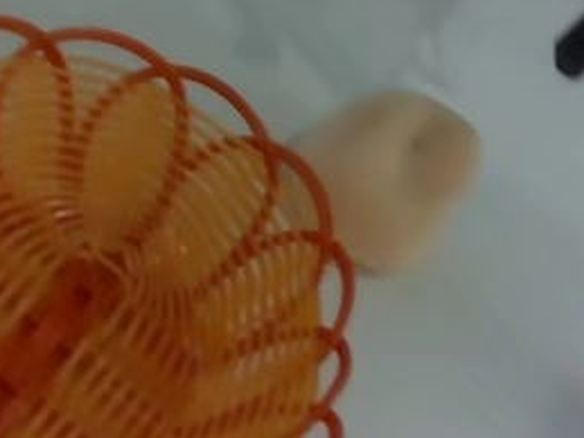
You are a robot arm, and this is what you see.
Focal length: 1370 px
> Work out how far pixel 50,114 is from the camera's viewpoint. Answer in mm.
Somewhere near 358 millimeters.
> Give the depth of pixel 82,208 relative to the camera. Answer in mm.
Approximately 368 millimeters.
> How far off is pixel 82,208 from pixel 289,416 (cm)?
About 8.7 centimeters, straight-line.
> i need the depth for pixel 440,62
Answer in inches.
Estimated at 22.0 inches.
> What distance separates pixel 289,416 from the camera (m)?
About 0.321 meters.
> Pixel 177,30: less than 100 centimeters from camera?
yes
